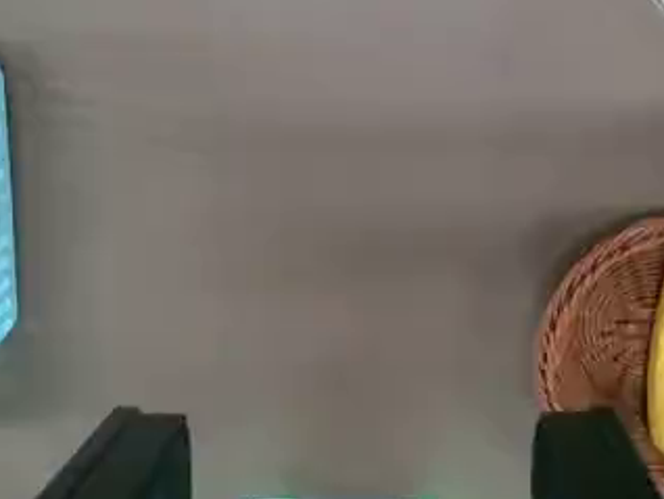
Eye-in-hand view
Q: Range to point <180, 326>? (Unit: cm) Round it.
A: 74 cm
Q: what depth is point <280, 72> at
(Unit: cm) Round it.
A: 64 cm
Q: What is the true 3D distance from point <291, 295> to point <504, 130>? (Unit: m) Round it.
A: 0.23 m
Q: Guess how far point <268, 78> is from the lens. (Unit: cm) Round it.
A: 65 cm
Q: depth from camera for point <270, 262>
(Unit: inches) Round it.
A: 28 in
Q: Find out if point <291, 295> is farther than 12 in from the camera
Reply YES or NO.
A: YES
